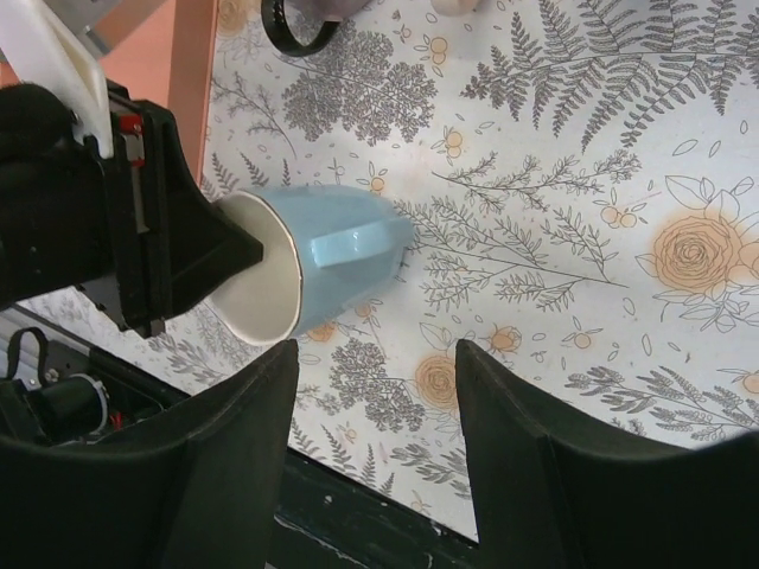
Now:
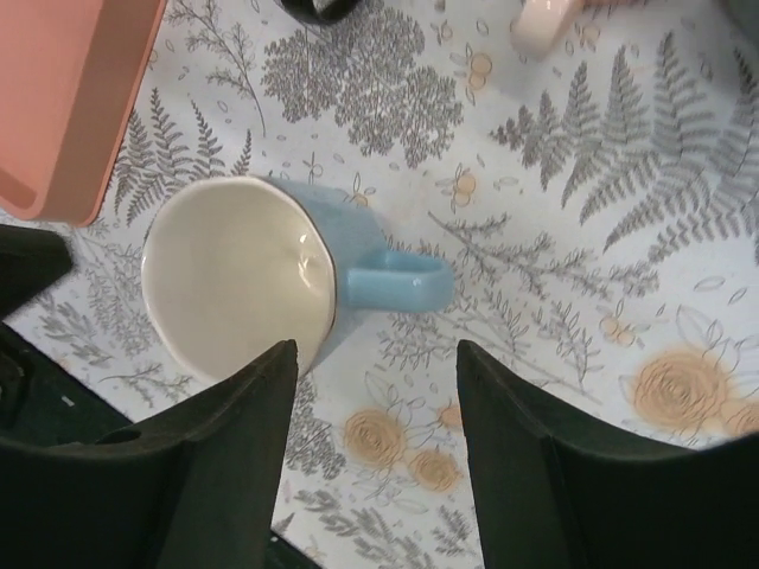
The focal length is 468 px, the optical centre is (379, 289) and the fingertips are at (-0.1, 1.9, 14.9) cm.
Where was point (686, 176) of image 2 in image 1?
[629, 66]
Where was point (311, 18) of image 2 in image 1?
[299, 52]
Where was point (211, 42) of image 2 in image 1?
[244, 105]
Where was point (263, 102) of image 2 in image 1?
[290, 134]
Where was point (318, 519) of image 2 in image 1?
[415, 472]
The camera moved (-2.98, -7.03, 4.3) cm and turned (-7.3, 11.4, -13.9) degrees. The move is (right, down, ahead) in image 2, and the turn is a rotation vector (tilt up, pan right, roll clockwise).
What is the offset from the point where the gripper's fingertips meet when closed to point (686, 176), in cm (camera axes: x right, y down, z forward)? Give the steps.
Match in image 1: (629, 66)
Lens distortion: small
Corrected for the turn = (629, 66) rotated by (7.3, -11.4, 13.9) degrees = (581, 69)
Disparity in y = 69 - 176 = -107 px
Pixels from centre = 69 - 289 = -220 px
Depth = (focal length * move down - pixels from centre * move ahead) / disparity = (468 * (-7.03) - (-220) * 4.3) / (-107) = (-3290.04 - (-946)) / (-107) = -2344.04 / (-107) = 21.9 cm
Right of the camera ≈ 14.5 cm
Down from the camera ≈ -5.4 cm
Offset = (right, down, depth) - fingertips = (14.5, -5.4, 21.9) - (-0.1, 1.9, 14.9) = (14.6, -7.3, 7.0) cm
Is that point where the fingertips would close? no
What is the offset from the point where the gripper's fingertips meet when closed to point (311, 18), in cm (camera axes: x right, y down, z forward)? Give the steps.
Match in image 1: (299, 52)
Lens distortion: small
Corrected for the turn = (299, 52) rotated by (7.3, -11.4, 13.9) degrees = (265, -68)
Disparity in y = -68 - 18 = -86 px
Pixels from centre = -68 - 289 = -357 px
Depth = (focal length * move down - pixels from centre * move ahead) / disparity = (468 * (-7.03) - (-357) * 4.3) / (-86) = (-3290.04 - (-1535.1)) / (-86) = -1754.94 / (-86) = 20.4 cm
Right of the camera ≈ -3.0 cm
Down from the camera ≈ -12.0 cm
Offset = (right, down, depth) - fingertips = (-3.0, -12.0, 20.4) - (-0.1, 1.9, 14.9) = (-2.9, -13.9, 5.5) cm
Is that point where the fingertips would close? no
